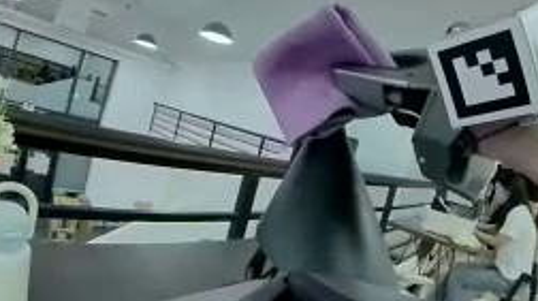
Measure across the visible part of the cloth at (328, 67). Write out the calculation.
True size ≈ 12.9 cm
Endpoints: (271, 106), (373, 38)
Apparent size = sqrt((373 - 271)^2 + (106 - 38)^2) = 123 px
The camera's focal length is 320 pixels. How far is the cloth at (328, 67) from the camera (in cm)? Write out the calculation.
Depth = focal length * true size / apparent size = 320 * 12.9 / 123 = 33.6 cm
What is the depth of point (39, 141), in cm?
65.9
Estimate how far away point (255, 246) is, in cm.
100.1
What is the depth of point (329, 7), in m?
0.30
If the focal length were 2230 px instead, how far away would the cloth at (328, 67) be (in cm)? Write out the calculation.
Depth = focal length * true size / apparent size = 2230 * 12.9 / 123 = 233.9 cm
